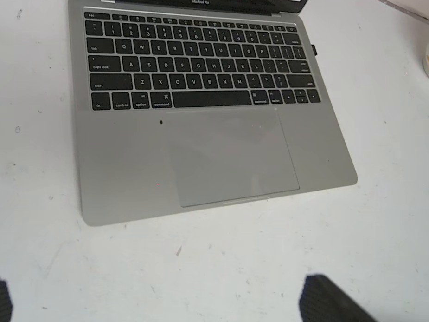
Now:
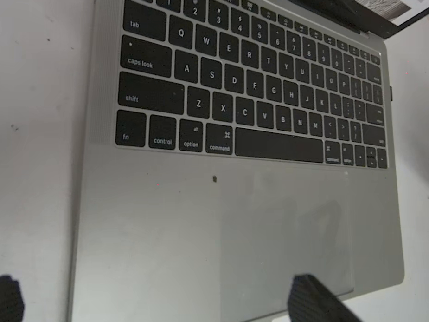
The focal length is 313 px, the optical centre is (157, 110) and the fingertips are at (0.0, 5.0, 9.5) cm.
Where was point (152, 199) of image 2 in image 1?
[120, 136]
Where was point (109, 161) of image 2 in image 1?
[91, 119]
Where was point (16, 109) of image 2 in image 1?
[37, 102]
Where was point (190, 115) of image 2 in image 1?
[138, 89]
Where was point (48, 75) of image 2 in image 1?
[52, 84]
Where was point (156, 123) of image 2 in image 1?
[116, 96]
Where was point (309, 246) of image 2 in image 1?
[252, 160]
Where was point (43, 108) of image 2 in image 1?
[52, 100]
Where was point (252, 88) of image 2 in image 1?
[181, 67]
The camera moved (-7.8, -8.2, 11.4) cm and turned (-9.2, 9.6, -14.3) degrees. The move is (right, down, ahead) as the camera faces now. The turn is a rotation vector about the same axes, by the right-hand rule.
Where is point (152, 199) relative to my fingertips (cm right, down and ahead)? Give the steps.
Match in image 1: (120, 136)
Lens distortion: small
Corrected for the turn = (120, 136) rotated by (9.2, -9.6, 14.3) degrees = (66, 69)
Disparity in y = 69 − 199 = -130 px
Pixels from centre = 69 − 110 = -41 px
Depth = (focal length × move down − pixels from centre × move ahead) ÷ disparity = (313 × (-8.2) − (-41) × 11.4) ÷ (-130) = (-2566.6 − (-467.4)) ÷ (-130) = -2099.2 ÷ (-130) = 16.1 cm
Right of the camera ≈ -0.3 cm
Down from the camera ≈ 4.3 cm
Offset = (right, down, depth) − fingertips = (-0.3, 4.3, 16.1) − (0.0, 5.0, 9.5) = (-0.3, -0.7, 6.6) cm
If I closed now, would that point be between the fingertips? no
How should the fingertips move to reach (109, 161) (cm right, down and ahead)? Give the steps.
Match in image 1: (91, 119)
Lens distortion: small
Corrected for the turn = (91, 119) rotated by (9.2, -9.6, 14.3) degrees = (39, 43)
Disparity in y = 43 − 161 = -118 px
Pixels from centre = 43 − 110 = -67 px
Depth = (focal length × move down − pixels from centre × move ahead) ÷ disparity = (313 × (-8.2) − (-67) × 11.4) ÷ (-118) = (-2566.6 − (-763.8)) ÷ (-118) = -1802.8 ÷ (-118) = 15.3 cm
Right of the camera ≈ -2.3 cm
Down from the camera ≈ 2.3 cm
Offset = (right, down, depth) − fingertips = (-2.3, 2.3, 15.3) − (0.0, 5.0, 9.5) = (-2.3, -2.7, 5.8) cm
If I closed now, would that point be between the fingertips? no
